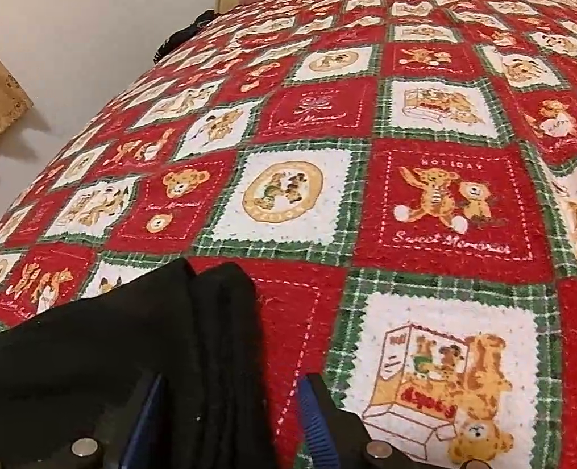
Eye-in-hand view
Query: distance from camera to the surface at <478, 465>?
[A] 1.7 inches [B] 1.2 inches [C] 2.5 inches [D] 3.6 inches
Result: C
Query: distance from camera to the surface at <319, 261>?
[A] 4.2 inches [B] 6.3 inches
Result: B
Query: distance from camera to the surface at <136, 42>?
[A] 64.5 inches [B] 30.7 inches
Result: A
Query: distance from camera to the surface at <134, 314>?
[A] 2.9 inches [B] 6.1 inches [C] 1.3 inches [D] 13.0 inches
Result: B
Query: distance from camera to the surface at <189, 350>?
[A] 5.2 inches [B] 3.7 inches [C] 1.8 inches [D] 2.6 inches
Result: A
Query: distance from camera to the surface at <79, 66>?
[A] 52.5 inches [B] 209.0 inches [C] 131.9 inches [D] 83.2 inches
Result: A
